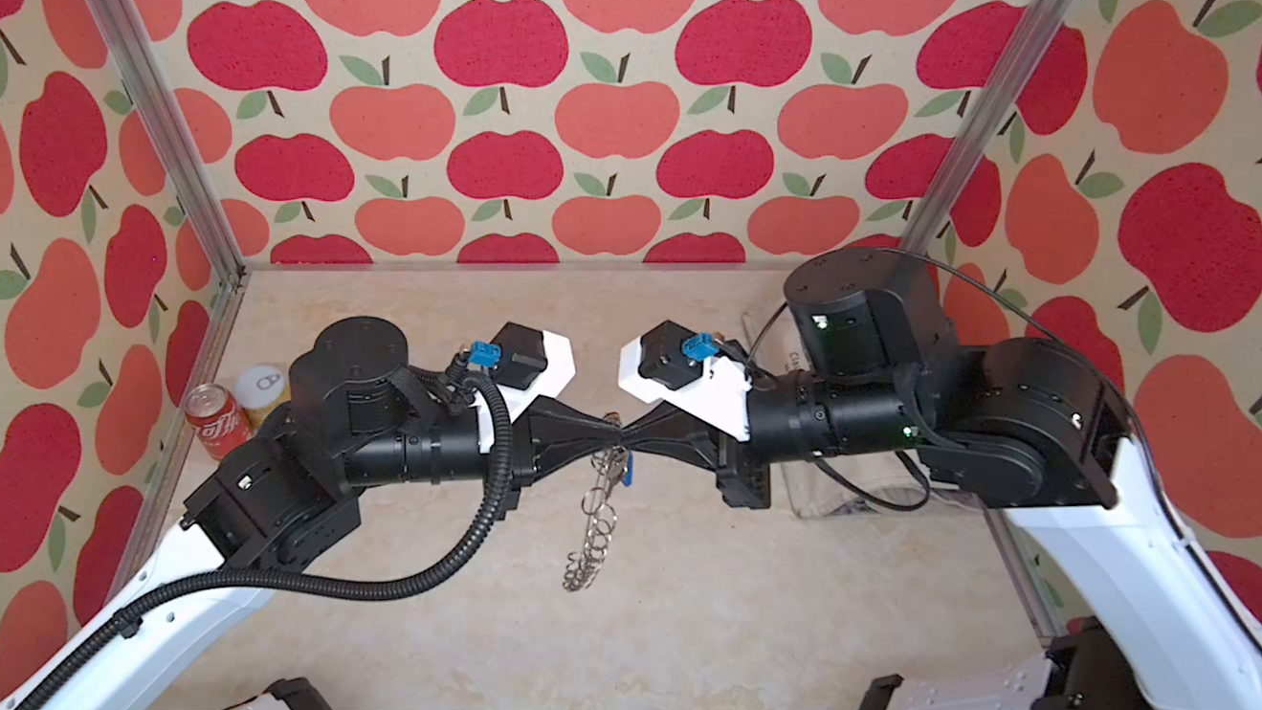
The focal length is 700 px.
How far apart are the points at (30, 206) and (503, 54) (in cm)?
62.0
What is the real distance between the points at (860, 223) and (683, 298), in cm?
33.3
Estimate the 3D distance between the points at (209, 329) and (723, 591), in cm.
93.7
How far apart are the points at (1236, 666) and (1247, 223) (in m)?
0.507
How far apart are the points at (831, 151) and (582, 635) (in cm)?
81.8
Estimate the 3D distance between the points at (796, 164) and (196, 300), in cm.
102.2
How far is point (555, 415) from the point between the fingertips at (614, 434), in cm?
5.5
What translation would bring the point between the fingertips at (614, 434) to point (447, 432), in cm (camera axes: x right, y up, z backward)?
-12.0, 0.8, 4.7
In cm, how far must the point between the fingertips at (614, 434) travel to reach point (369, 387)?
19.8
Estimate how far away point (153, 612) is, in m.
0.404
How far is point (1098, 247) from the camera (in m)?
0.832
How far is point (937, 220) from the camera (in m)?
1.147
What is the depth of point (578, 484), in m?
0.524
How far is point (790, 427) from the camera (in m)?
0.433
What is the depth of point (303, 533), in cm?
42.2
